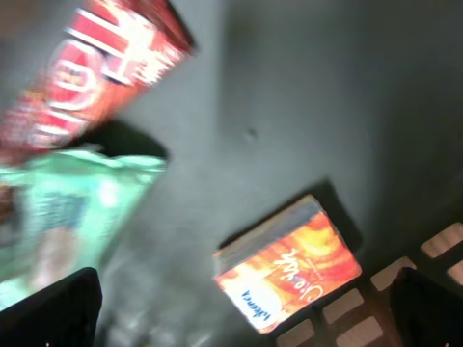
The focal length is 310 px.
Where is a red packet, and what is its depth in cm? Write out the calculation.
Pixel: (275, 278)
Edges: (231, 299), (337, 233)
Size in the image = sqrt((337 - 231)^2 + (299 - 233)^2) = 125 px
Actual size ≈ 7.2 cm
Depth = focal length * actual size / size in the image = 310 * 7.2 / 125 = 17.9 cm
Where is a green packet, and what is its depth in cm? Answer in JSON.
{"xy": [82, 189], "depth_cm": 15.7}
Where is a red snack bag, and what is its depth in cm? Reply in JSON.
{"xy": [129, 41], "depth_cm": 15.3}
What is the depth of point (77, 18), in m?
0.15
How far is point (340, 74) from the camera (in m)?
0.18
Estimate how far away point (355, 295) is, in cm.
19.8
